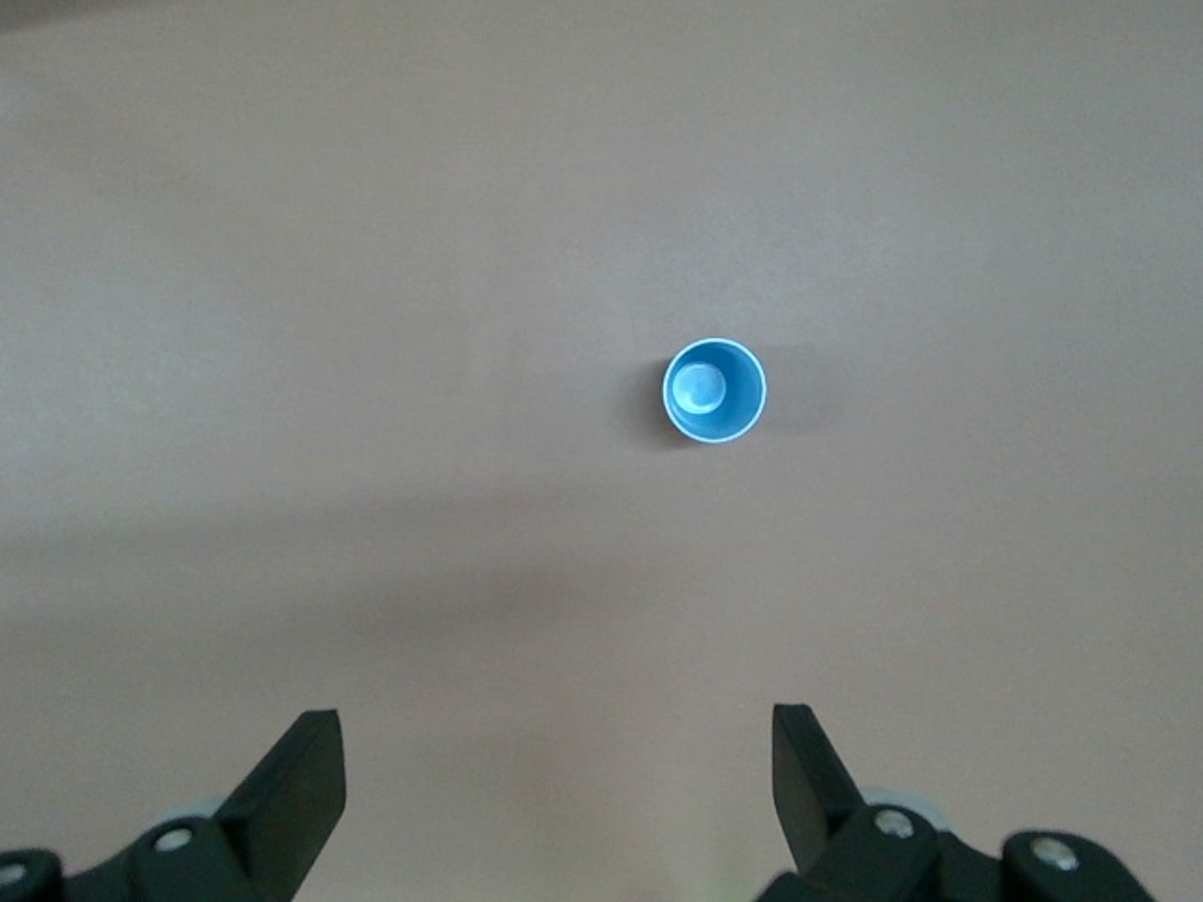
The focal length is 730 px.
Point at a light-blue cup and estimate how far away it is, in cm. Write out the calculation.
Pixel: (717, 389)
Edges: (715, 339), (715, 442)
Apparent size = 442 - 339 = 103 px
True size ~ 8.9 cm
Depth = focal length * true size / apparent size = 730 * 8.9 / 103 = 63.1 cm
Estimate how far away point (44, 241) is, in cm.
65.7
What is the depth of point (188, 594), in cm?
69.5
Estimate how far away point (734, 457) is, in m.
0.669
